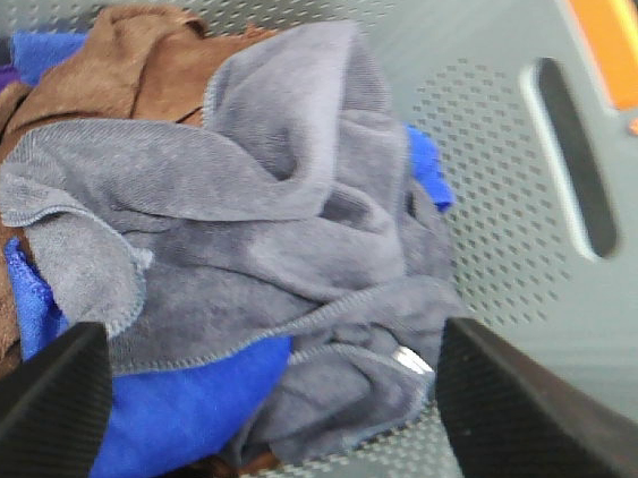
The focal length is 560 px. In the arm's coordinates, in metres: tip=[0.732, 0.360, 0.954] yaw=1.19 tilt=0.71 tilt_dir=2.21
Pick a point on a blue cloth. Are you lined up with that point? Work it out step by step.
Blue cloth: pixel (186, 409)
Going straight down, the gripper lands at: (128, 351)
Error right in the image ≈ 0.027 m
Error up in the image ≈ -0.026 m
Image right, in the arm's axes = (cos(yaw), sin(yaw)) = (cos(1.19), sin(1.19)) = (0.372, 0.928)
Image up, in the arm's axes = (-sin(yaw), cos(yaw)) = (-0.928, 0.372)
Move = error right · image right + error up · image up = 0.027 · (0.372, 0.928) + (-0.026) · (-0.928, 0.372) = (0.034, 0.015) m
Target = tip + move = (0.732, 0.360) + (0.034, 0.015) = (0.766, 0.375) m
Distance to move = √(0.034² + 0.015²) = 0.037 m
Lined up (within 0.02 m)? 0.037 ≥ 0.02, so no
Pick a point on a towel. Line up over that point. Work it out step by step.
Towel: pixel (254, 227)
Going straight down, the gripper lands at: (128, 351)
Error right in the image ≈ 0.052 m
Error up in the image ≈ 0.059 m
Image right, in the arm's axes = (cos(yaw), sin(yaw)) = (cos(1.19), sin(1.19)) = (0.372, 0.928)
Image up, in the arm's axes = (-sin(yaw), cos(yaw)) = (-0.928, 0.372)
Move = error right · image right + error up · image up = 0.052 · (0.372, 0.928) + 0.059 · (-0.928, 0.372) = (-0.035, 0.070) m
Target = tip + move = (0.732, 0.360) + (-0.035, 0.070) = (0.697, 0.430) m
Distance to move = √((-0.035)² + 0.070²) = 0.078 m
Lined up already (within 0.02 m)? 0.078 ≥ 0.02, so no
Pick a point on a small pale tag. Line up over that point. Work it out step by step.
Small pale tag: pixel (411, 360)
Going straight down, the gripper lands at: (128, 351)
Error right in the image ≈ 0.163 m
Error up in the image ≈ -0.005 m
Image right, in the arm's axes = (cos(yaw), sin(yaw)) = (cos(1.19), sin(1.19)) = (0.372, 0.928)
Image up, in the arm's axes = (-sin(yaw), cos(yaw)) = (-0.928, 0.372)
Move = error right · image right + error up · image up = 0.163 · (0.372, 0.928) + (-0.005) · (-0.928, 0.372) = (0.065, 0.149) m
Target = tip + move = (0.732, 0.360) + (0.065, 0.149) = (0.797, 0.509) m
Distance to move = √(0.065² + 0.149²) = 0.163 m
Lined up already (within 0.02 m)? 0.163 ≥ 0.02, so no
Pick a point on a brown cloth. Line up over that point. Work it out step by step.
Brown cloth: pixel (107, 68)
Going straight down, the gripper lands at: (128, 351)
Error right in the image ≈ -0.019 m
Error up in the image ≈ 0.137 m
Image right, in the arm's axes = (cos(yaw), sin(yaw)) = (cos(1.19), sin(1.19)) = (0.372, 0.928)
Image up, in the arm's axes = (-sin(yaw), cos(yaw)) = (-0.928, 0.372)
Move = error right · image right + error up · image up = -0.019 · (0.372, 0.928) + 0.137 · (-0.928, 0.372) = (-0.134, 0.033) m
Target = tip + move = (0.732, 0.360) + (-0.134, 0.033) = (0.598, 0.393) m
Distance to move = √((-0.134)² + 0.033²) = 0.138 m
Lined up already (within 0.02 m)? 0.138 ≥ 0.02, so no
